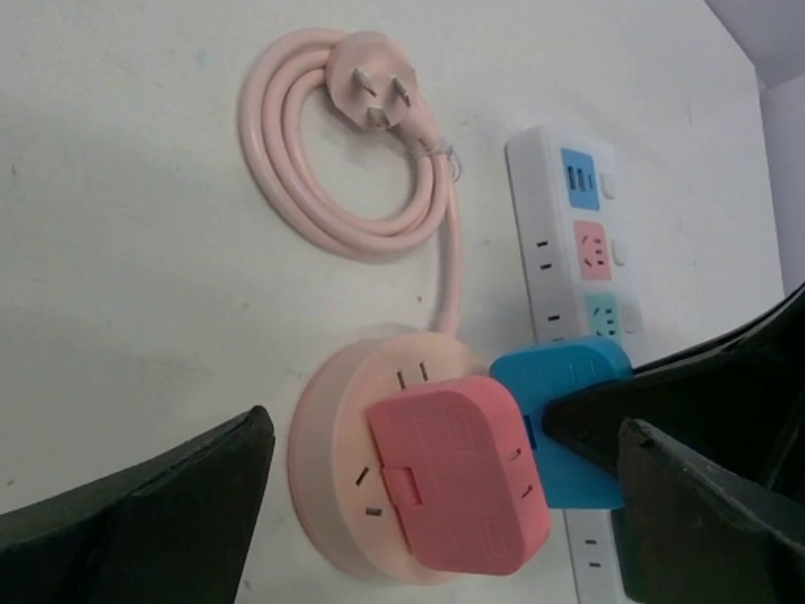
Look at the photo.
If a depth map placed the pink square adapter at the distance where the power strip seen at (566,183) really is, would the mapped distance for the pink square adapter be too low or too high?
too high
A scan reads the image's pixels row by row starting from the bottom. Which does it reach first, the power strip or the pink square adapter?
the pink square adapter
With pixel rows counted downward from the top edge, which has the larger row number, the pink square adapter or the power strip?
the pink square adapter
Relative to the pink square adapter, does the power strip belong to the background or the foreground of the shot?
the background
